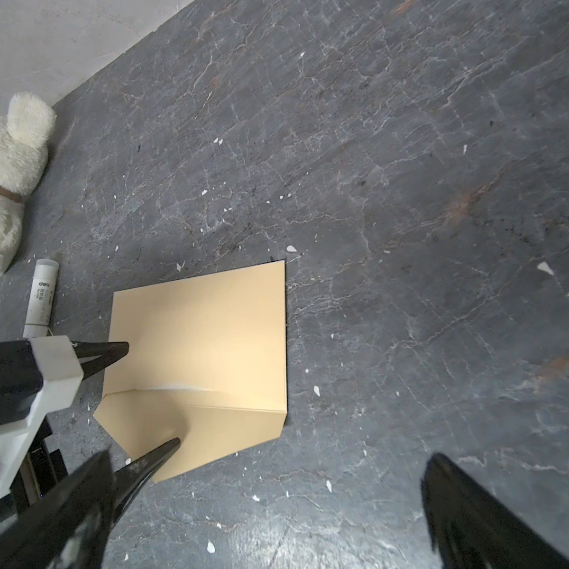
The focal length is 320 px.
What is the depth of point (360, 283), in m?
0.227
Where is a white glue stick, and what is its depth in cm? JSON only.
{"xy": [45, 267], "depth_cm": 42.2}
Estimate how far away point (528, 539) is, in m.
0.066
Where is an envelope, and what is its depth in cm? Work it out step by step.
Position in the image: (197, 386)
Edge pixels: (178, 280), (211, 460)
Apparent size = √((211 - 178)² + (460 - 280)²) = 183 px
True size ≈ 15.5 cm
Distance = focal length × true size / apparent size = 320 × 15.5 / 183 = 27.1 cm
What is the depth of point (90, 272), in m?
0.399
